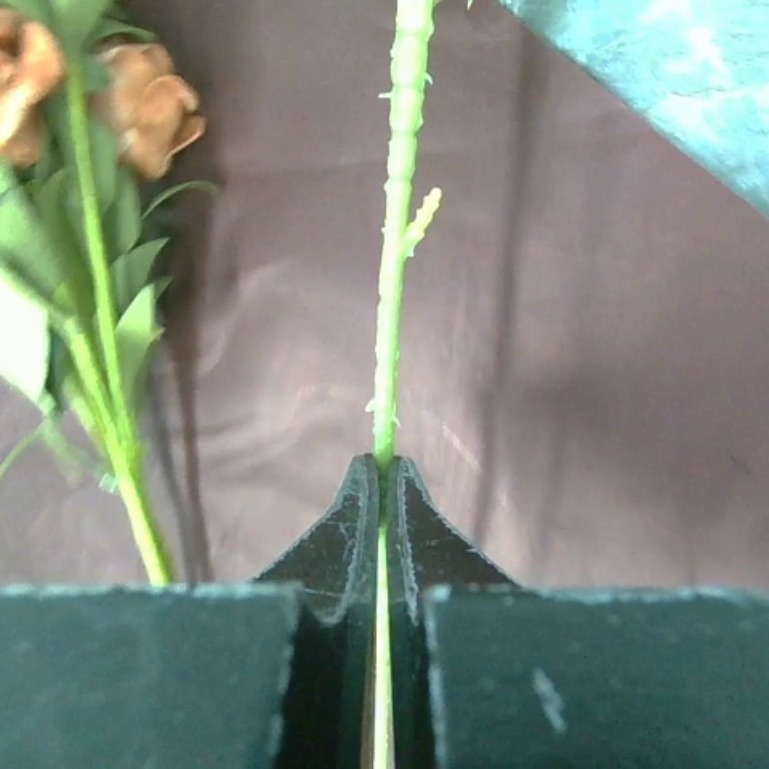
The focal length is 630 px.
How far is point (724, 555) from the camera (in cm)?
16.7
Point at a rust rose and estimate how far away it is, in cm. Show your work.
Position in the image: (149, 108)
Edges: (108, 126), (185, 83)
Apparent size = sqrt((185 - 108)^2 + (126 - 83)^2) = 88 px
True size ≈ 2.7 cm
Depth = focal length * true size / apparent size = 630 * 2.7 / 88 = 19.3 cm
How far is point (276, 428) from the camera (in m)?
0.213
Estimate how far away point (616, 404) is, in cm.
17.4
